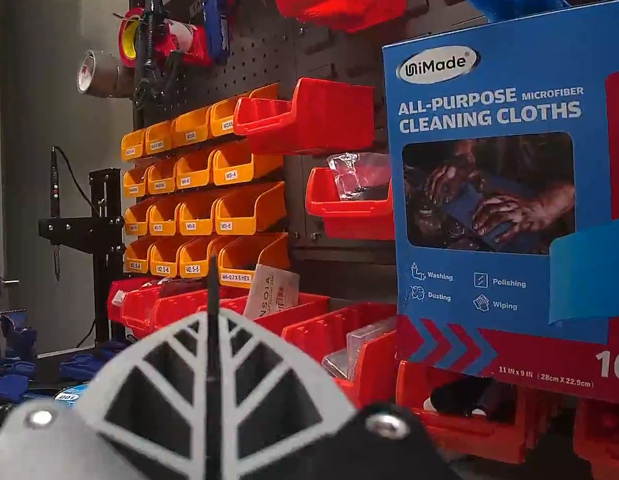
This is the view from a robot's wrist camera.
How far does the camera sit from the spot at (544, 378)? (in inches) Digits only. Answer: 12.8
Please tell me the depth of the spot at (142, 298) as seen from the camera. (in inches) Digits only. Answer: 29.8
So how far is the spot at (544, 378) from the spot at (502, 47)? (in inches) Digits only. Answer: 8.3
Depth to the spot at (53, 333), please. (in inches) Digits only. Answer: 59.7
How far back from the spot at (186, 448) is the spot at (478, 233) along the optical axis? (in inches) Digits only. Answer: 10.1
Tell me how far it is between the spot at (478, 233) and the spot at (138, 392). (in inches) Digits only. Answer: 11.4
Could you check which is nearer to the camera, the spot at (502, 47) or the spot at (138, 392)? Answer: spot at (138, 392)
